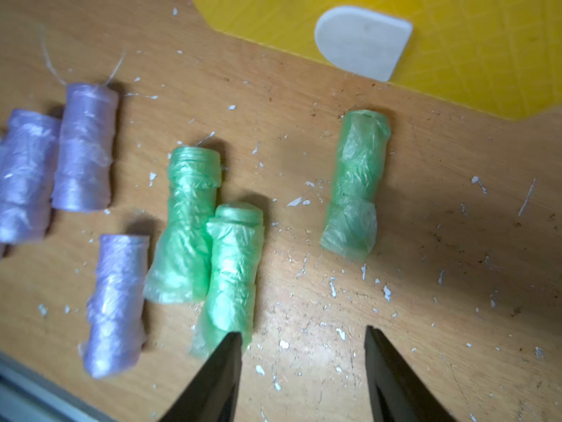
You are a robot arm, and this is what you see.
[INFO] the spot at x=85, y=87 camera distance: 21.2 cm
[INFO] depth to the spot at x=267, y=377: 20.6 cm
[INFO] the spot at x=155, y=360 distance from viewpoint: 22.4 cm
[INFO] front-most of the spot at x=76, y=297, the spot at x=510, y=309: the spot at x=510, y=309
[INFO] distance from camera to the spot at x=226, y=74: 22.4 cm
[INFO] the spot at x=155, y=326 range from camera: 22.5 cm
